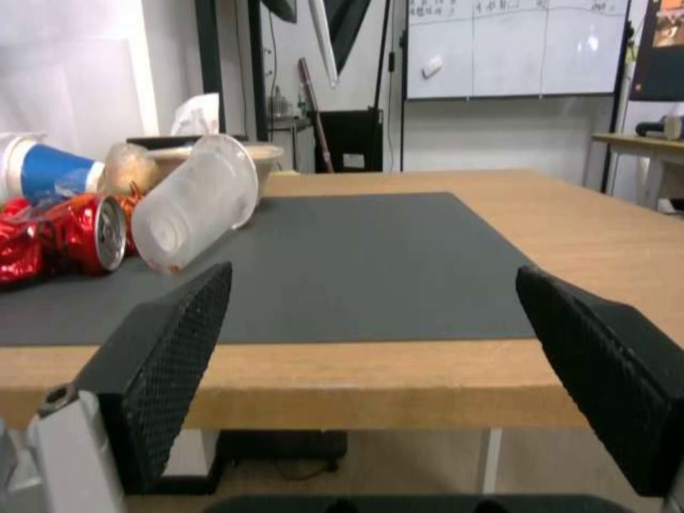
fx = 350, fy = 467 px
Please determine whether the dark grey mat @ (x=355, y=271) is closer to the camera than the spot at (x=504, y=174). yes
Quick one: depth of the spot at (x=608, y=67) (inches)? Approximately 92.7 inches.
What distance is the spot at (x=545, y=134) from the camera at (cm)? Around 282.1 centimeters.
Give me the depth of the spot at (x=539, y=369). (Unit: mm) The depth is 174 millimeters.
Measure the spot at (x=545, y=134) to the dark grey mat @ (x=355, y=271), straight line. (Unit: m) The distance is about 3.112 meters.
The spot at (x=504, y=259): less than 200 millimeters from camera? no
